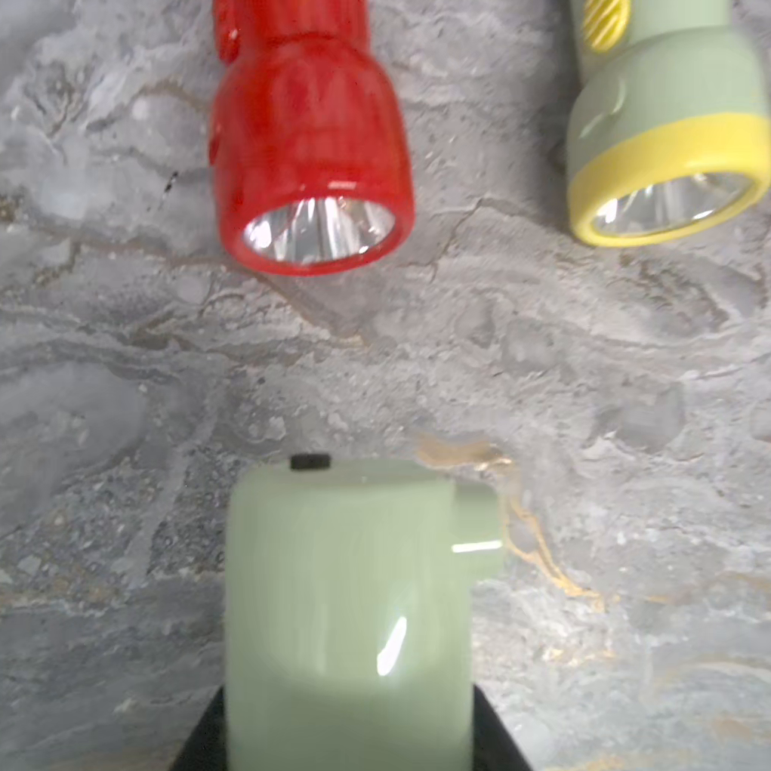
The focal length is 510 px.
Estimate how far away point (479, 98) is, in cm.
15.1
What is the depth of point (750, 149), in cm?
11.6
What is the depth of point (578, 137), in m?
0.132
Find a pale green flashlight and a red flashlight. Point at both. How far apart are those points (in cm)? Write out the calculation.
Pale green flashlight: pixel (673, 130), depth ≈ 11.7 cm
Red flashlight: pixel (306, 143), depth ≈ 10.2 cm
Difference across the image ≈ 8.4 cm
Depth difference = 11.7 − 10.2 = 1.5 cm
Straight-line distance = √(difference across the image² + depth difference²) = √(8.4² + 1.5²) = 8.5 cm
